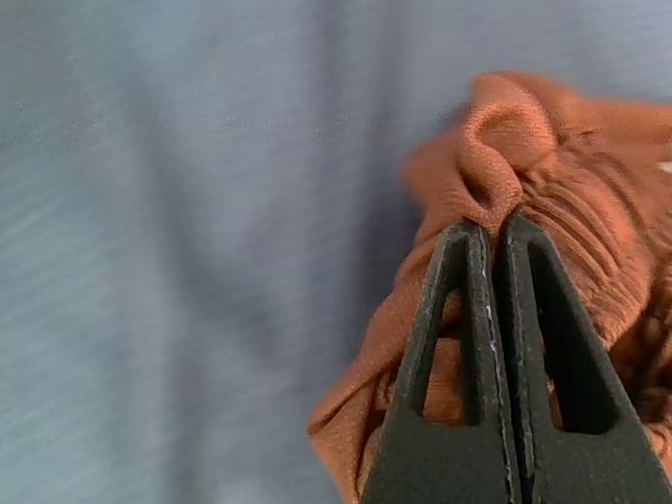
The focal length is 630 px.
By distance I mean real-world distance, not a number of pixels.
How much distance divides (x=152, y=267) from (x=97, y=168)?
4.5 cm

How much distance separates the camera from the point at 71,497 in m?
0.260

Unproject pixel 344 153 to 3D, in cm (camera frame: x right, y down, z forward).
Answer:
(0.5, -4.5, 29.1)

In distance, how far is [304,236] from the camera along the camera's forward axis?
0.931ft

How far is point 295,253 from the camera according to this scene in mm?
282

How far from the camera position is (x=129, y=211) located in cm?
26.6

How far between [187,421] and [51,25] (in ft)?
0.548

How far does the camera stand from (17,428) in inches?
10.14

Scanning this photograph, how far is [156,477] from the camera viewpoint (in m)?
0.266

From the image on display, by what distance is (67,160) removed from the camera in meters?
0.265

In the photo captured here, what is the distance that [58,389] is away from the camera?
0.852ft

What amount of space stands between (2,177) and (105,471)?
12.2cm

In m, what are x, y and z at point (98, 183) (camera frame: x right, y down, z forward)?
(-0.092, -0.027, 0.265)

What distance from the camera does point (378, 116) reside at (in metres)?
0.297

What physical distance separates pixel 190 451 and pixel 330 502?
0.065 m

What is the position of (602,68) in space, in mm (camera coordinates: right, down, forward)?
(149, -103, 330)

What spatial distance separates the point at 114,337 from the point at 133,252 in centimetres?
3.4

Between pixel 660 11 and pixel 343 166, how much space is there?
21.9 centimetres
